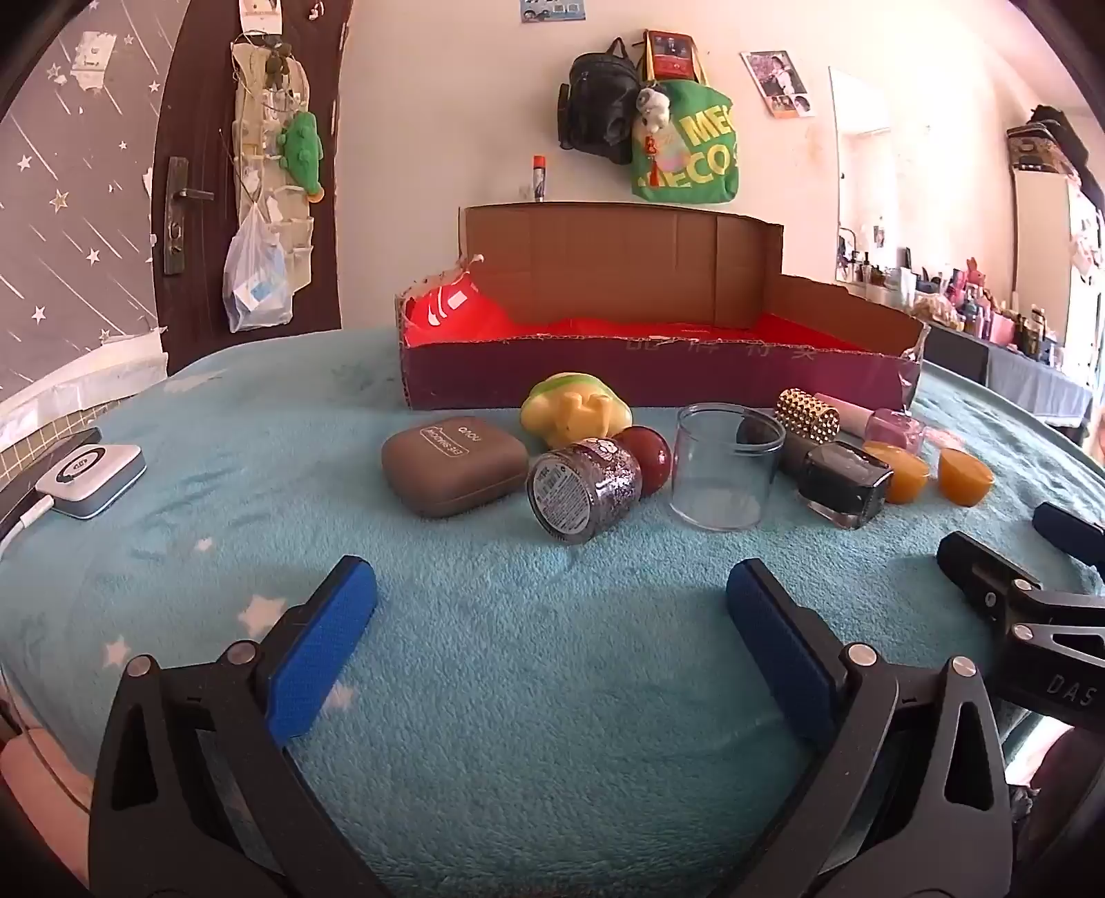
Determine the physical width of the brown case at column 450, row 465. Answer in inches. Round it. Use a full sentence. Width-wise, the brown case at column 450, row 465 comes in at 2 inches.
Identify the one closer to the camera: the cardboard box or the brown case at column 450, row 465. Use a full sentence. Checking the cardboard box against the brown case at column 450, row 465, the one with less depth is the brown case.
